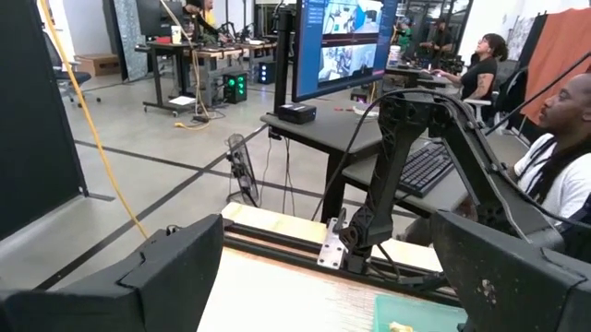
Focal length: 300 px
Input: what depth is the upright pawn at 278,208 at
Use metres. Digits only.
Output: not in the image
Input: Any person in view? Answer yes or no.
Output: yes
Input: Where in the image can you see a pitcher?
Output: not in frame
